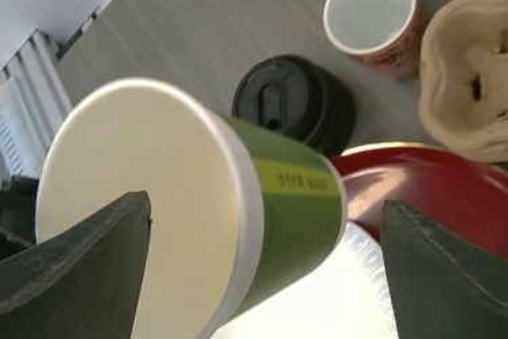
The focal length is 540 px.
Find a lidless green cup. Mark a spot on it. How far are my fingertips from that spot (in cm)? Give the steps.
Where the fingertips would meet: at (263, 209), depth ~ 14.9 cm
Lidless green cup: at (248, 206), depth ~ 14.6 cm
Forward = object depth - fingertip depth = 14.6 - 14.9 = -0.3 cm
Right of the fingertips ~ -0.4 cm
Down from the fingertips ~ -0.1 cm
Total distance = sqrt(forward**2 + right**2 + down**2) = sqrt((-0.3)**2 + (-0.4)**2 + (-0.1)**2) = 0.5 cm
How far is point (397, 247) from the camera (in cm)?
12.8
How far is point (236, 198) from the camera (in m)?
0.145
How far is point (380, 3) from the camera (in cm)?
39.8
